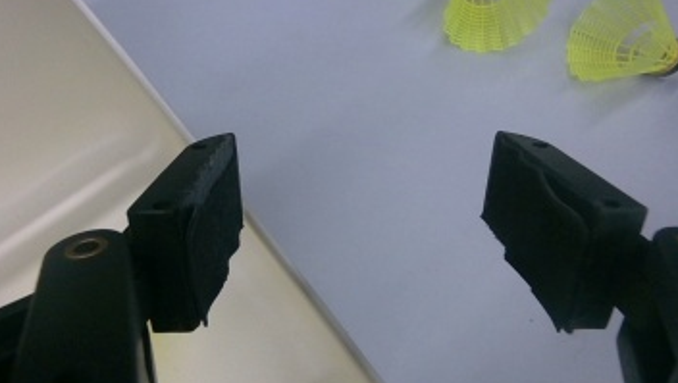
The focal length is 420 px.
In terms of distance to the camera, between the point at [630, 114] and the point at [291, 382] the larger belongs to the point at [630, 114].
In the depth comparison of the point at [12, 258] and the point at [524, 72], the closer one is the point at [12, 258].
The point at [409, 272] is at a depth of 25.9 cm.
The distance from the camera to the point at [14, 25] is 26.2 cm.
From where the picture was taken, the point at [226, 43] is about 27.8 cm away.
